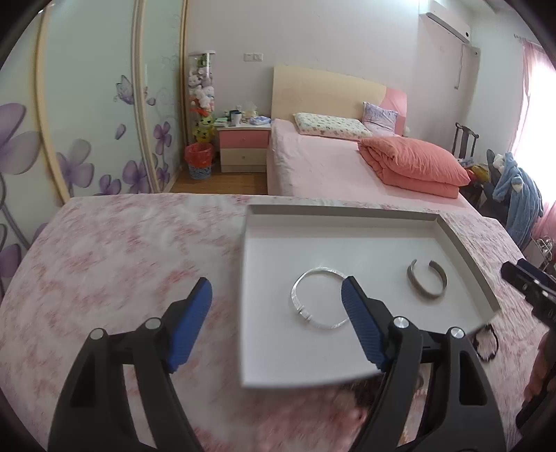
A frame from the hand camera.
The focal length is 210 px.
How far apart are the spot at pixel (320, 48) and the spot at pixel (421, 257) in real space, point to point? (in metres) approx 2.180 m
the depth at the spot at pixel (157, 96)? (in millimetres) About 1209 mm from the camera.
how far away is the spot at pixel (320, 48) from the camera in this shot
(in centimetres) It's about 150.4 cm away.
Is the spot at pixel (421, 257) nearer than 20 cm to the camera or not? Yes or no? No.
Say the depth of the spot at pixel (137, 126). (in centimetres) I'd say 107.0 cm.
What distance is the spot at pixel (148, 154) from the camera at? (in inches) The depth is 48.8 in.
